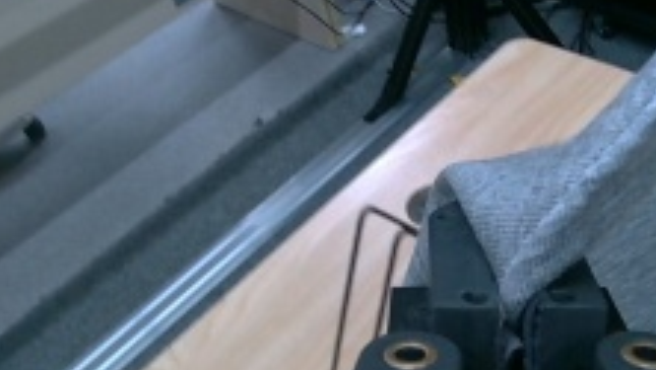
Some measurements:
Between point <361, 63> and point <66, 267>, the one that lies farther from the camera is point <361, 63>.
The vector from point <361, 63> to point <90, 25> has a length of 67 centimetres.
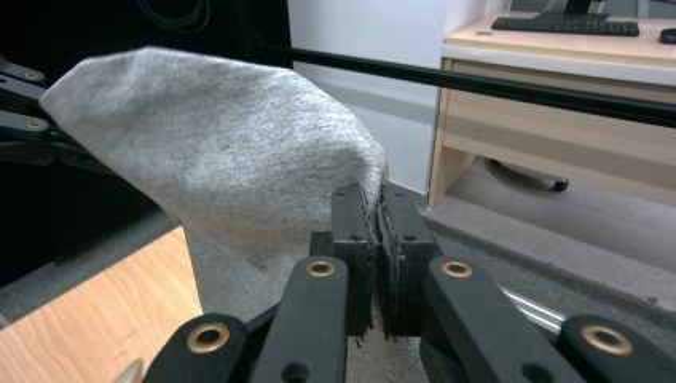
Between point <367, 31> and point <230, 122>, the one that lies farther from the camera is point <367, 31>.
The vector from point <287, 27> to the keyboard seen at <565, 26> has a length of 98 centimetres.
